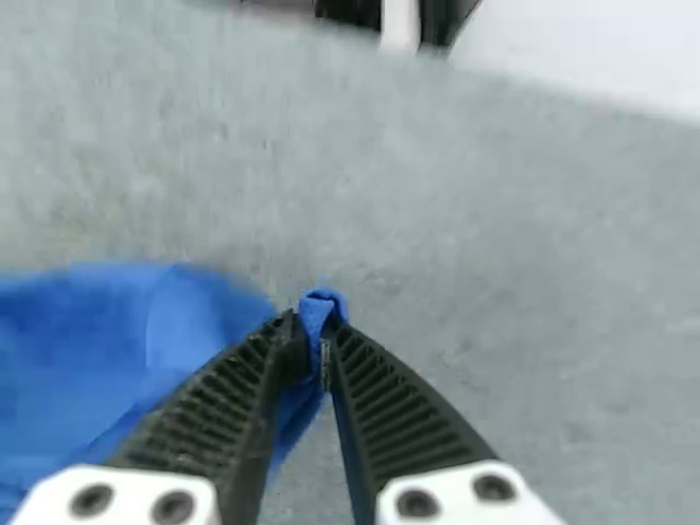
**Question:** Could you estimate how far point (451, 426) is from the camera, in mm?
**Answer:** approx. 91 mm

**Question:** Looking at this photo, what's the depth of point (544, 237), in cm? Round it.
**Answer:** approx. 30 cm

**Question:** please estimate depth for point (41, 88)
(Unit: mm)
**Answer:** approx. 255 mm

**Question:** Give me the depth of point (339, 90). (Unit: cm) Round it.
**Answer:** approx. 29 cm

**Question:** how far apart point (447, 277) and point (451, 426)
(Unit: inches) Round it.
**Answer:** approx. 8 in

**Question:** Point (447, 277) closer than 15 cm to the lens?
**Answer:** no

